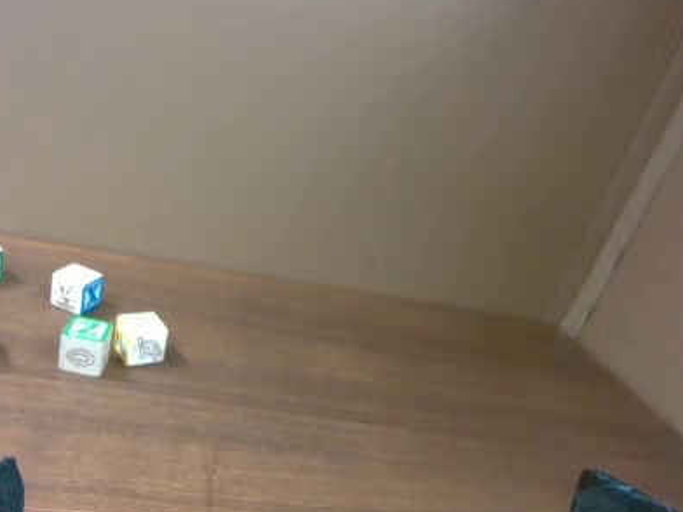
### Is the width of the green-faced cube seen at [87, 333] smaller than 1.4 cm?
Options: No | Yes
No

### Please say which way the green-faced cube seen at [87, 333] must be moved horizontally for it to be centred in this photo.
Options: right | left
right

